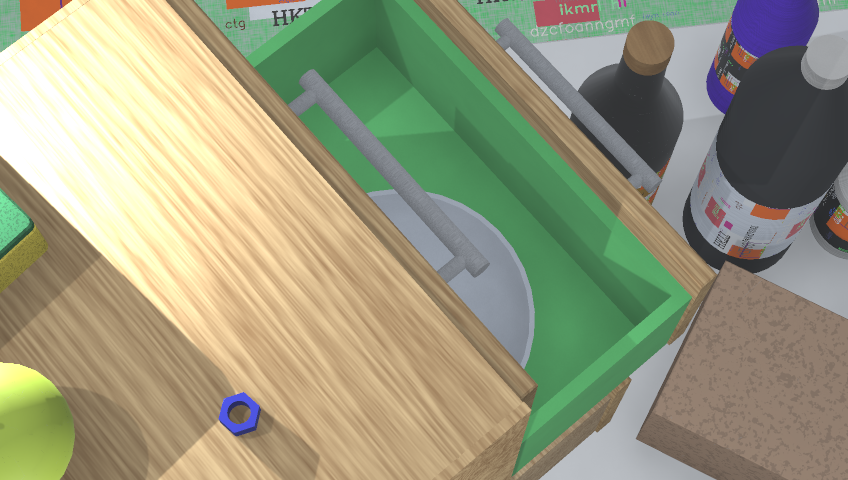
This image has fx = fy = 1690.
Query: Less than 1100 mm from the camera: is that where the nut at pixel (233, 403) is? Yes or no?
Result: Yes.
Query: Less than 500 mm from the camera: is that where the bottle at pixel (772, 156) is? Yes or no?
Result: No.
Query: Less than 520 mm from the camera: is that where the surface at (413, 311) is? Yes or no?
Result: No.
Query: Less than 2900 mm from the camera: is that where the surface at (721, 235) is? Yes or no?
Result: Yes.
